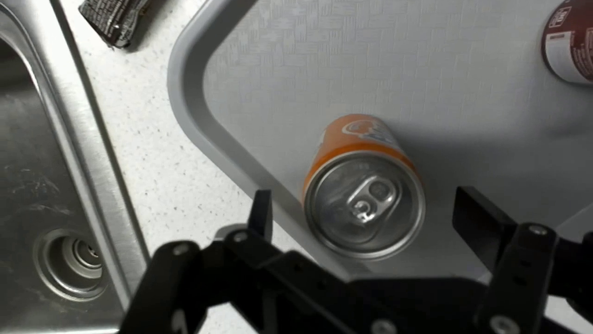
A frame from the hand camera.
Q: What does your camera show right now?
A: An orange drink can stands on a grey tray between the black gripper fingers, with part of a dark red can at the right edge and a metal sink on the left.
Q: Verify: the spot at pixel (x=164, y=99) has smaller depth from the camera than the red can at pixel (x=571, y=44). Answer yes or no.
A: No.
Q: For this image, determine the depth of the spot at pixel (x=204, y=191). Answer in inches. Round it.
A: Approx. 11 inches.
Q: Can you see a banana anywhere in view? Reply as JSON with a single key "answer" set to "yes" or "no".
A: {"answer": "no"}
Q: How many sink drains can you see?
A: Just one
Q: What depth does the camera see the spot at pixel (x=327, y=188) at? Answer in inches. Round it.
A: Approx. 6 inches.
